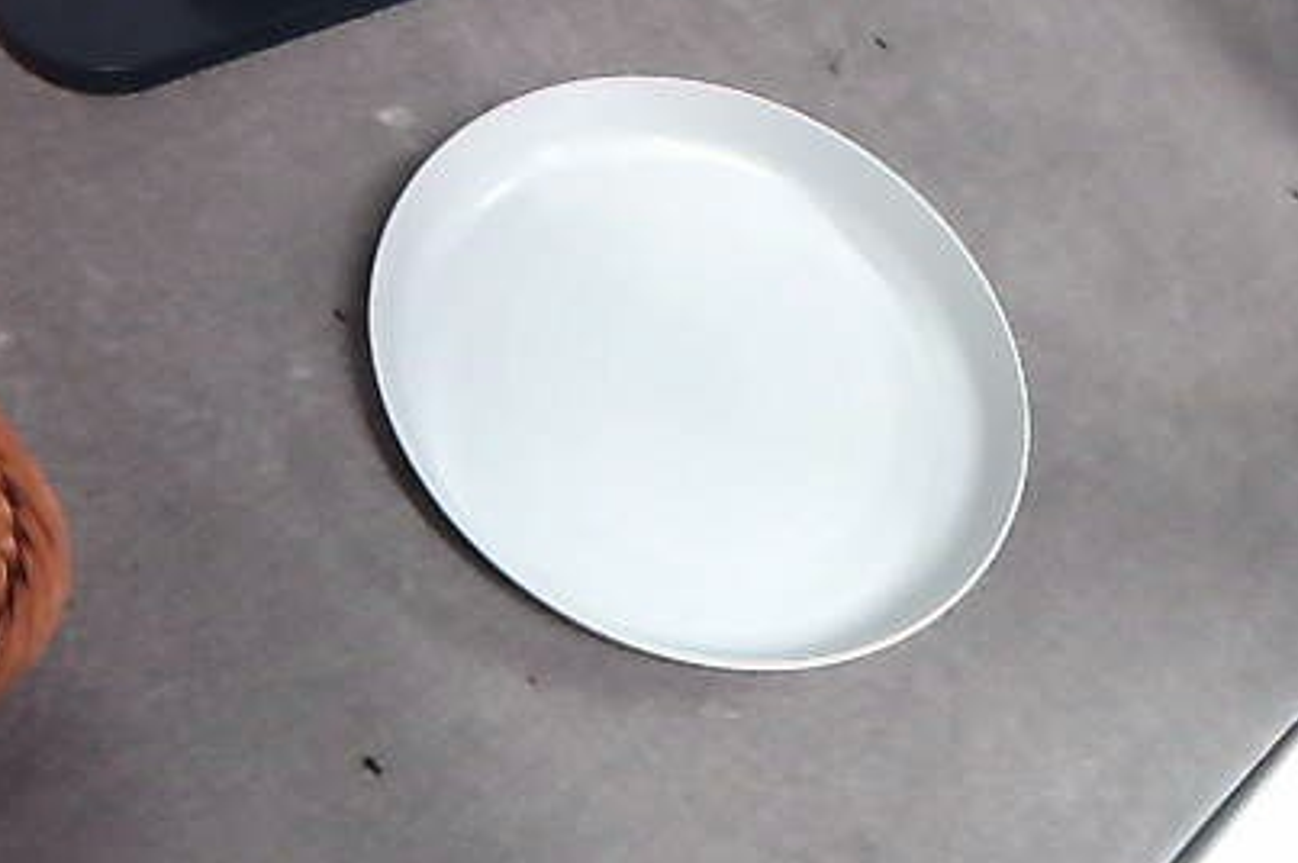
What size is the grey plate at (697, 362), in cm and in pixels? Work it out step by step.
True size ≈ 18.9 cm
Edge pixels: (399, 194), (996, 552)
Size in pixels = √((996 − 399)² + (552 − 194)²) = 696 px
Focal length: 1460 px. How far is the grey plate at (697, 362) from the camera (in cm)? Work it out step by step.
Distance from the camera = focal length × true size / size in pixels = 1460 × 18.9 / 696 = 39.6 cm
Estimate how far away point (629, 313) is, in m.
0.414
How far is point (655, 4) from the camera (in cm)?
47.0
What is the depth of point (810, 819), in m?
0.377
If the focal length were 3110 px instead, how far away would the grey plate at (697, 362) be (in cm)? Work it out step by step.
Distance from the camera = focal length × true size / size in pixels = 3110 × 18.9 / 696 = 84.5 cm
